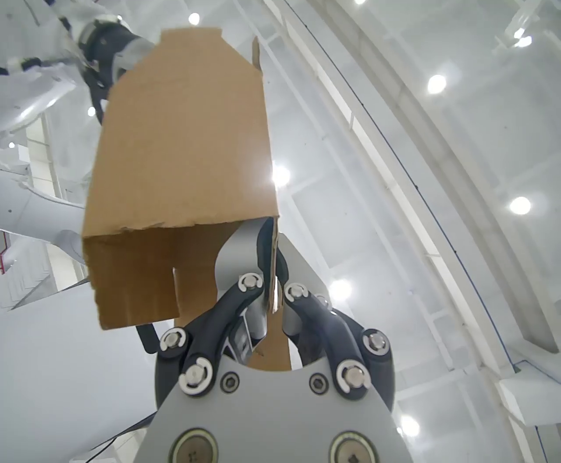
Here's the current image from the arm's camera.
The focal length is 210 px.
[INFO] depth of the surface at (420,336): 430.2 cm
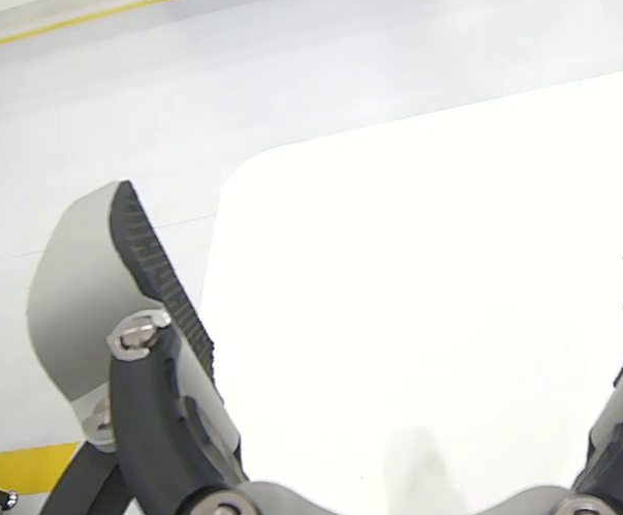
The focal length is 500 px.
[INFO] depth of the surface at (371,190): 38.8 cm
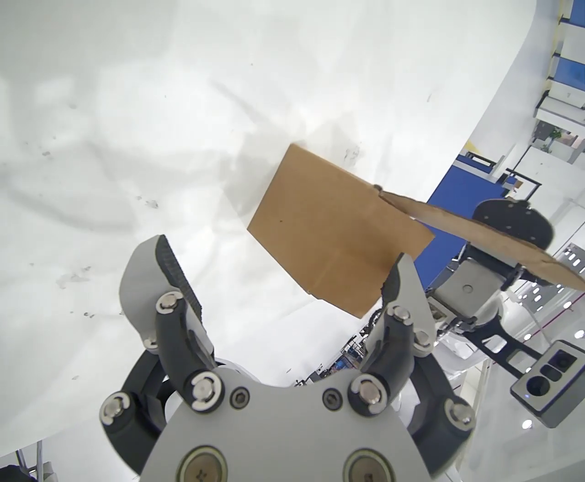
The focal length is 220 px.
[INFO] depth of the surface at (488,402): 541.0 cm
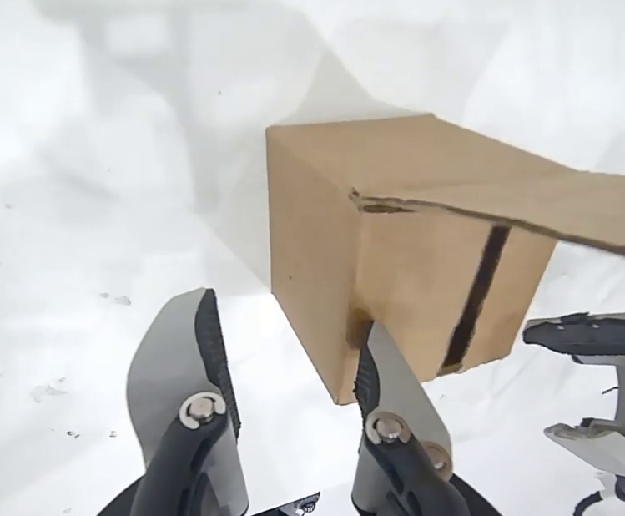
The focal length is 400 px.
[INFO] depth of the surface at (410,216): 11.2 cm
